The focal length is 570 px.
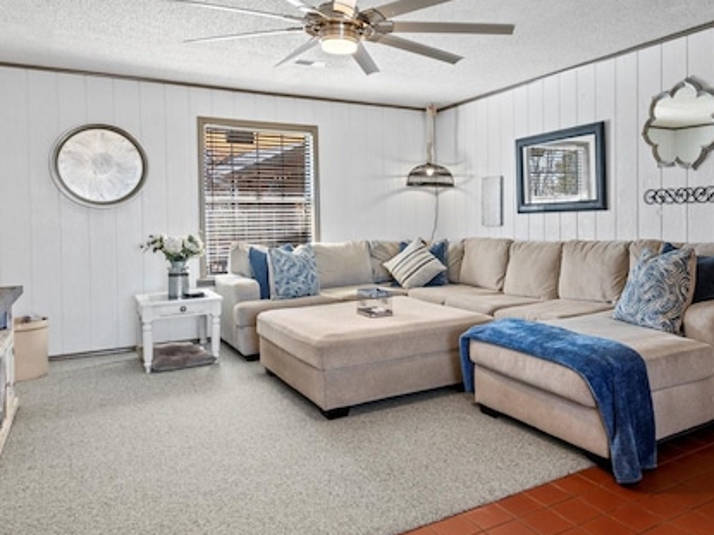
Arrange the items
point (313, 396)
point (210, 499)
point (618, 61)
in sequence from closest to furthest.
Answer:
point (210, 499) → point (313, 396) → point (618, 61)

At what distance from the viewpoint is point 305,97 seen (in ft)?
20.0

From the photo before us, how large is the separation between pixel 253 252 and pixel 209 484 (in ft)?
9.20

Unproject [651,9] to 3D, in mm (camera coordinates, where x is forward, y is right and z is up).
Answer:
(3309, 1890, 1658)

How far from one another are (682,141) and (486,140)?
95.9 inches

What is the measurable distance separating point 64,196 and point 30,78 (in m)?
1.03

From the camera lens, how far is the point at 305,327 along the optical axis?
3.80 metres

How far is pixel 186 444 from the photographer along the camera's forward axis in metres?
3.28

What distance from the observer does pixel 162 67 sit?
500 centimetres

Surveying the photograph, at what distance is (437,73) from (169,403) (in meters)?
3.41

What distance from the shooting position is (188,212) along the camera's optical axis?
5.68 metres

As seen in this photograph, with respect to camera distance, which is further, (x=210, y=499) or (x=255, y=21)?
(x=255, y=21)

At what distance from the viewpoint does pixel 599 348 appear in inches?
105

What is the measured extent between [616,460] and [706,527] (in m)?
0.43

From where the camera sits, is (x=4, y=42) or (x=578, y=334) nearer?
(x=578, y=334)

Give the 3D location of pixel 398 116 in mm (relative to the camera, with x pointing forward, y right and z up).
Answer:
(6633, 504, 1818)

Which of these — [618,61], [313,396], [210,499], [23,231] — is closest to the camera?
[210,499]

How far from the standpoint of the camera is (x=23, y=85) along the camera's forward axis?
5.04 m

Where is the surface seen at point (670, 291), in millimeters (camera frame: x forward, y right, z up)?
(3025, 1766, -139)

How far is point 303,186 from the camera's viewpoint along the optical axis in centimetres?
625

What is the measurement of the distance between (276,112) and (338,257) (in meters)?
1.67

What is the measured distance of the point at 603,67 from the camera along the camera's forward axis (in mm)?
4441

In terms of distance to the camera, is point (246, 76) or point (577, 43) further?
point (246, 76)
